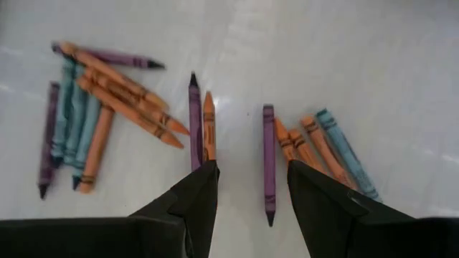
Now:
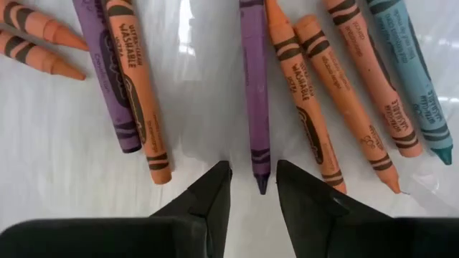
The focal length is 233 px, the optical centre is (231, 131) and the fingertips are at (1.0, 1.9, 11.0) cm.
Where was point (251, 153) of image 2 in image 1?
[264, 197]
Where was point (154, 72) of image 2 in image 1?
[217, 148]
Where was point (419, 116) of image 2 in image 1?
[358, 183]
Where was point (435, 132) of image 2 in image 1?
[369, 193]
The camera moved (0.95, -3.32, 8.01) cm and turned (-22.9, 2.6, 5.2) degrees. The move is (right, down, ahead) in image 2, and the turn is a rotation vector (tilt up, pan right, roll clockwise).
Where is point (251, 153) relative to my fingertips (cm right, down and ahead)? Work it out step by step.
Same point in image 1: (264, 197)
Lens distortion: small
Without the rotation = (264, 197) rotated by (22.9, -2.6, -5.2) degrees = (254, 99)
Disparity in y = 99 − 153 = -54 px
Pixels from centre = 99 − 131 = -32 px
Depth = (focal length × move down − pixels from centre × move ahead) ÷ disparity = (233 × (-3.32) − (-32) × 8.01) ÷ (-54) = (-773.56 − (-256.32)) ÷ (-54) = -517.24 ÷ (-54) = 9.6 cm
Right of the camera = (x − centre x) × depth ÷ focal length = (251 − 231) × 9.6 ÷ 233 = 0.8 cm
Down from the camera = (y − centre y) × depth ÷ focal length = (153 − 131) × 9.6 ÷ 233 = 0.9 cm
From the fingertips = (right, down, depth) − fingertips = (0.8, 0.9, 9.6) − (1.0, 1.9, 11.0) = (-0.2, -1.0, -1.4) cm
Between the fingers? maybe
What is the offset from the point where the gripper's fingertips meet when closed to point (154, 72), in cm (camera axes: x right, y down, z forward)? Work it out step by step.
Same point in image 1: (217, 148)
Lens distortion: small
Without the rotation = (217, 148) rotated by (22.9, -2.6, -5.2) degrees = (202, 54)
Disparity in x = 202 − 154 = 48 px
Pixels from centre = 202 − 231 = -29 px
Depth = (focal length × move right − pixels from centre × move ahead) ÷ disparity = (233 × 0.95 − (-29) × 8.01) ÷ 48 = (221.35 − (-232.29)) ÷ 48 = 453.64 ÷ 48 = 9.5 cm
Right of the camera = (x − centre x) × depth ÷ focal length = (154 − 231) × 9.5 ÷ 233 = -3.1 cm
Down from the camera = (y − centre y) × depth ÷ focal length = (72 − 131) × 9.5 ÷ 233 = -2.4 cm
From the fingertips = (right, down, depth) − fingertips = (-3.1, -2.4, 9.5) − (1.0, 1.9, 11.0) = (-4.1, -4.3, -1.5) cm
Between the fingers? no
